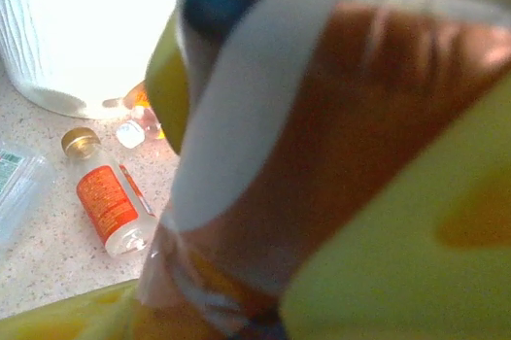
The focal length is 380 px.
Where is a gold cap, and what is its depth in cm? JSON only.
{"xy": [81, 135], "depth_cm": 43.3}
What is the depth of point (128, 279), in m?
0.395
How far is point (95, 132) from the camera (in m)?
0.496
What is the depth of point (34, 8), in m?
0.371
